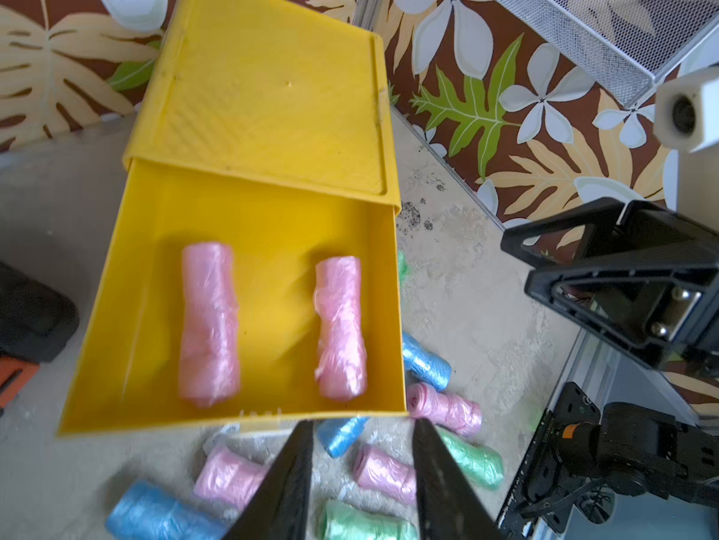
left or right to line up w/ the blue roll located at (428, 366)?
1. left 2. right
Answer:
2
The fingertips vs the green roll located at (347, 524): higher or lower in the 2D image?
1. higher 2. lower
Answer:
1
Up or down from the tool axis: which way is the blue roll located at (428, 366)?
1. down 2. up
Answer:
1
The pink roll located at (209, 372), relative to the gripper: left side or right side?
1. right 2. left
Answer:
2
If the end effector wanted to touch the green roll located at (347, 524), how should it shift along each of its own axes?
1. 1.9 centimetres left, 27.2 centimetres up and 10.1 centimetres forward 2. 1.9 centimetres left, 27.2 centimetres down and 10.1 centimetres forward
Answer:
2
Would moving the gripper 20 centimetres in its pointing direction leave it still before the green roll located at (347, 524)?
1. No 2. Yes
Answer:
1
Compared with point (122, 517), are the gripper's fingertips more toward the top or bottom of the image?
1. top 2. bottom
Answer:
1
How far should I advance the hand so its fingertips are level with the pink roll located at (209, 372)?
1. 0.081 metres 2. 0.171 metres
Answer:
1
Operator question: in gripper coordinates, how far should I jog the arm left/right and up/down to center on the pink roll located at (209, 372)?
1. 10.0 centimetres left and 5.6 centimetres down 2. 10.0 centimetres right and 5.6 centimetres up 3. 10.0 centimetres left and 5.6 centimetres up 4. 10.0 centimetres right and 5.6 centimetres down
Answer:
1
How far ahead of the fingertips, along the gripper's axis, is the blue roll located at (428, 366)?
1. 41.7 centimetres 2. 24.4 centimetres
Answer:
2
